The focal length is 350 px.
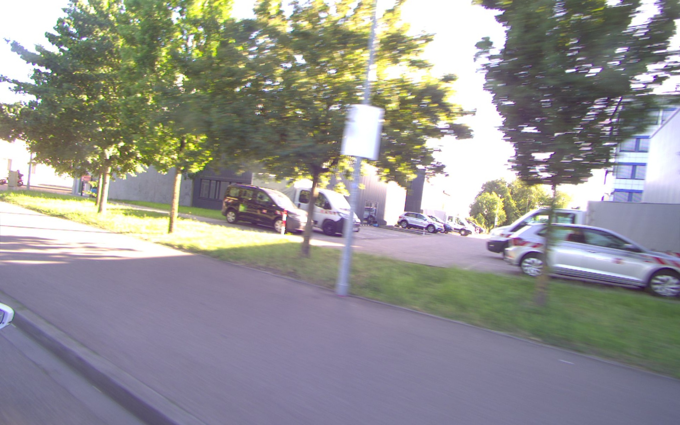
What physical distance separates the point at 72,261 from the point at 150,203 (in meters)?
18.5

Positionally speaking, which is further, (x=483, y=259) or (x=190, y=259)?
(x=483, y=259)

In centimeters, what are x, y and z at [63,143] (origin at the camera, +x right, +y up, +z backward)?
(-968, 264, -1218)

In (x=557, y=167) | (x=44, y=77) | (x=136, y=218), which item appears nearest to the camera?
(x=557, y=167)

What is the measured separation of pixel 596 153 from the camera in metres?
4.81

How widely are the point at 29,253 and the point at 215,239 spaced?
13.1 feet

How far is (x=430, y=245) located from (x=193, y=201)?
73.2 feet

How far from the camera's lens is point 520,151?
5.42m

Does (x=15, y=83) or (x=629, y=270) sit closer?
(x=629, y=270)

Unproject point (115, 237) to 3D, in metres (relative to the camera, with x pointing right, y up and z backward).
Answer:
(-6.09, -0.40, -9.40)

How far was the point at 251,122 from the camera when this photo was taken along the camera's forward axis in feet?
20.9

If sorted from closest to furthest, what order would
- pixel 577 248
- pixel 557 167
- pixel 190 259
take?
pixel 557 167 < pixel 190 259 < pixel 577 248

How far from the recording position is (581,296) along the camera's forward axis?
21.6 ft

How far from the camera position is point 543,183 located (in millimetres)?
5513

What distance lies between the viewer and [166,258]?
24.0 ft

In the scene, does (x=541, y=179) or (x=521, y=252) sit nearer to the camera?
(x=541, y=179)

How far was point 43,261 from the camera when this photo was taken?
19.6 feet

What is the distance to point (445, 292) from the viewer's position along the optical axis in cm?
627

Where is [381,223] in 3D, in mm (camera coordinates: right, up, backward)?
(3870, -156, -33864)

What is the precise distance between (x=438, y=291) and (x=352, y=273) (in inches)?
70.0

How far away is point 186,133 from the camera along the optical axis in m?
6.83

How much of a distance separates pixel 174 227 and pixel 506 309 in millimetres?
9399

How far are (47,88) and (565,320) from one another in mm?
15022
